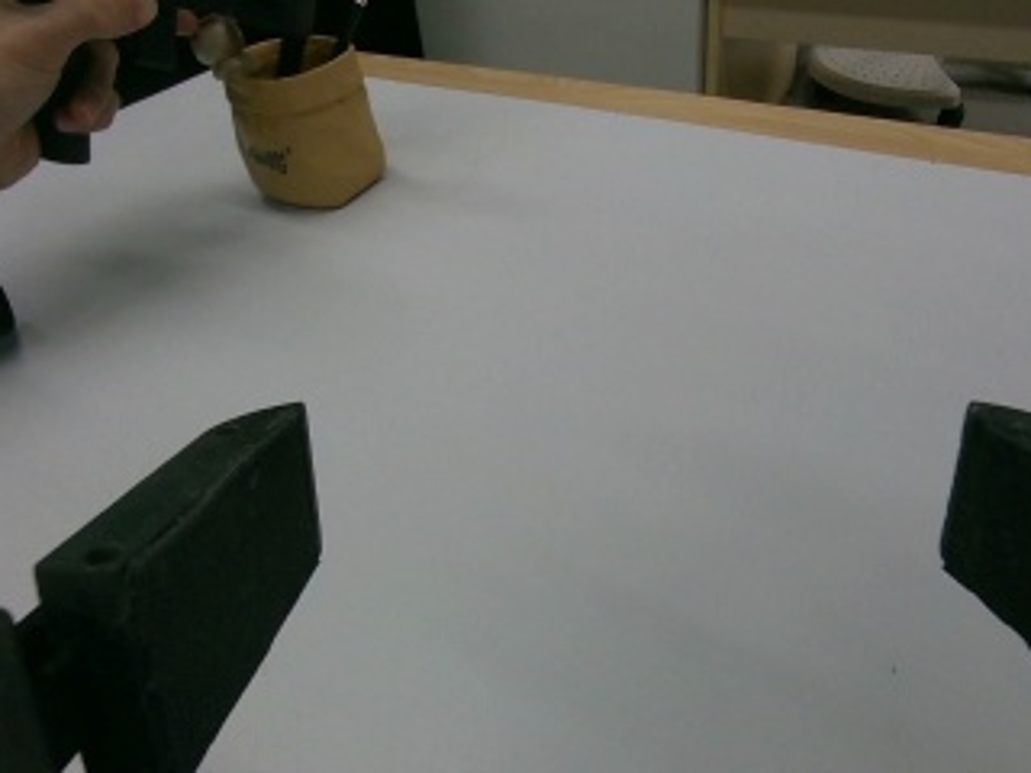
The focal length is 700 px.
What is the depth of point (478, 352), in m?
0.304
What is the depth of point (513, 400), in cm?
27.9
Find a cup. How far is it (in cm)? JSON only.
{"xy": [307, 136], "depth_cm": 38.2}
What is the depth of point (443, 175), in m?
0.431
